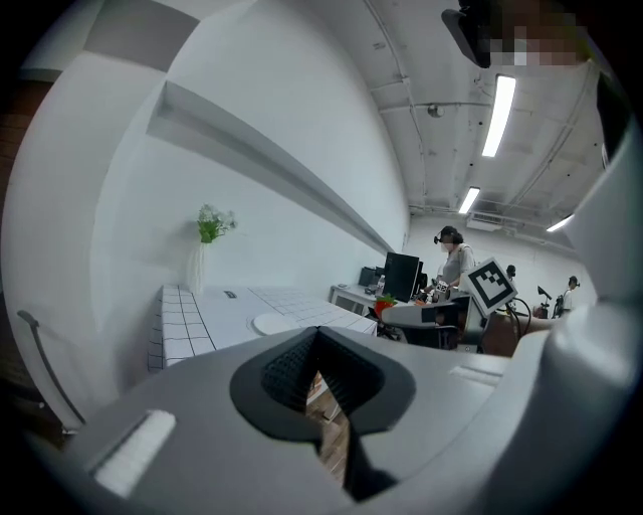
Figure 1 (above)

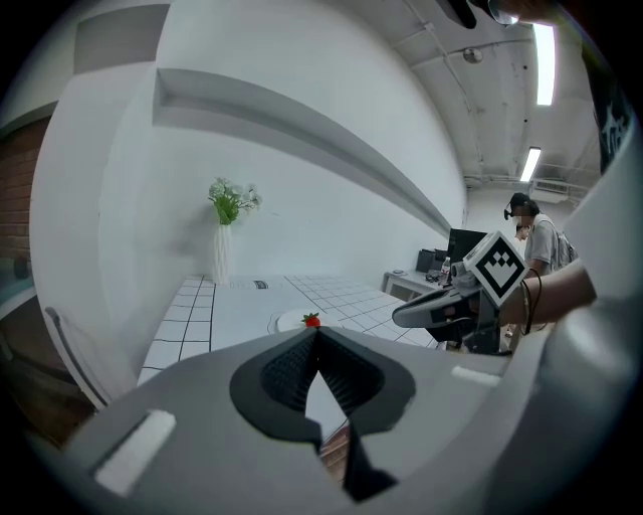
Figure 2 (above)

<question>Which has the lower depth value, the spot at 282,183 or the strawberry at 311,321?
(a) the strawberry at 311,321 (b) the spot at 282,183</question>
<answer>a</answer>
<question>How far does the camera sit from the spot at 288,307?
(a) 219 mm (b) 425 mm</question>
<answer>b</answer>
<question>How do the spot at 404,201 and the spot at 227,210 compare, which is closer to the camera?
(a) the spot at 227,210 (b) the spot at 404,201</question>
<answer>a</answer>
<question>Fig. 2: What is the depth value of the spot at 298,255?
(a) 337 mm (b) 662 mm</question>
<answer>b</answer>
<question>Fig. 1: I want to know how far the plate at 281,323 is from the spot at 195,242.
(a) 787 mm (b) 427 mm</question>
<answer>b</answer>
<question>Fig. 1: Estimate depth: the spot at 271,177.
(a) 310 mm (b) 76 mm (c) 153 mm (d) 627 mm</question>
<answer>d</answer>
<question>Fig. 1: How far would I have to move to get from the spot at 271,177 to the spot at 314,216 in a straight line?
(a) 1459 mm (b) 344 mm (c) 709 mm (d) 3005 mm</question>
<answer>b</answer>
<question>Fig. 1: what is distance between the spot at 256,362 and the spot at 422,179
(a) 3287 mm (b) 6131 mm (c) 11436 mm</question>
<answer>a</answer>
